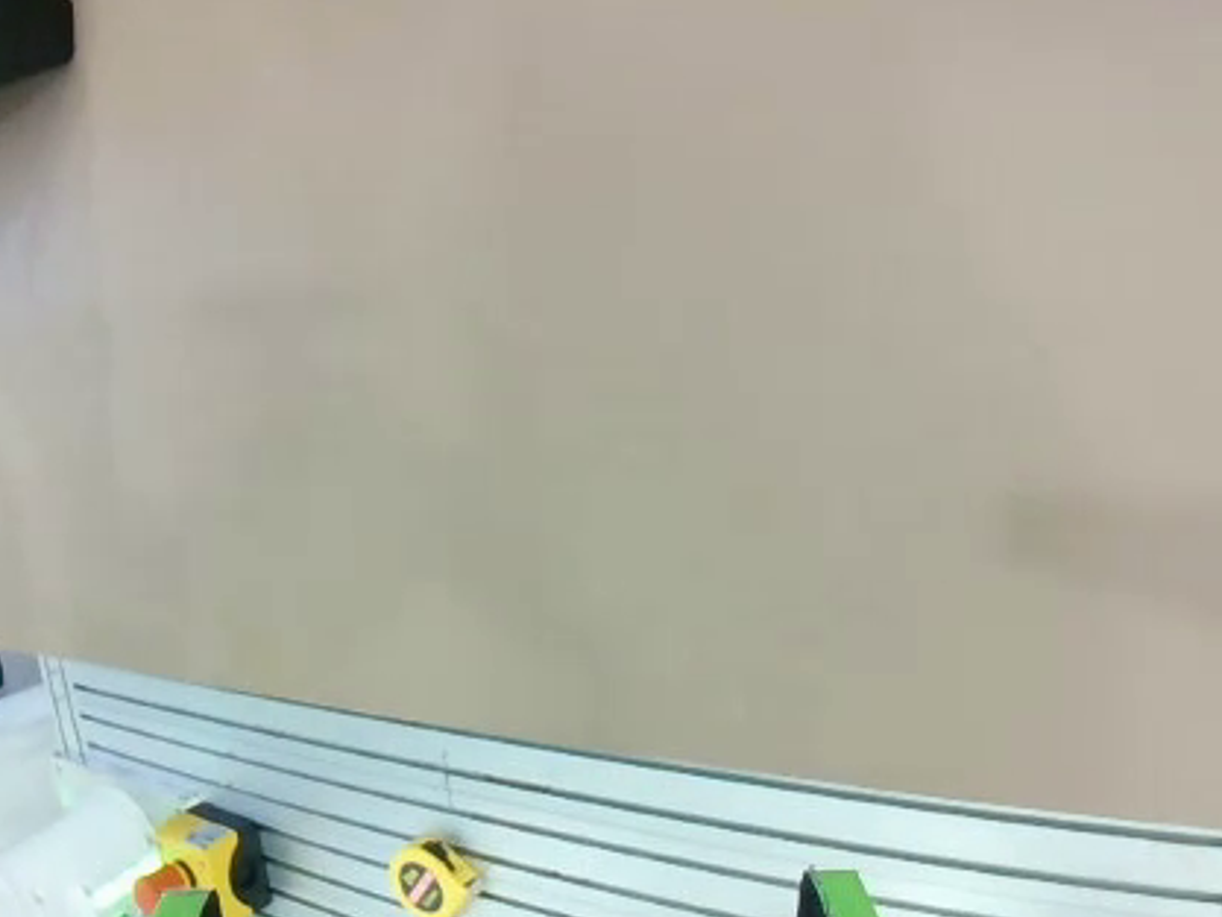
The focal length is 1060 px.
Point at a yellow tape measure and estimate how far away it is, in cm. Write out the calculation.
Location: (432, 880)
Edges: (404, 850), (464, 911)
Size in the image = sqrt((464 - 404)^2 + (911 - 850)^2) = 86 px
Real size: about 5.8 cm
Distance = focal length * real size / size in the image = 1060 * 5.8 / 86 = 71.5 cm
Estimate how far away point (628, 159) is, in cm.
35.2
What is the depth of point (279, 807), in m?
0.82
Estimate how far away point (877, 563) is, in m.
0.34
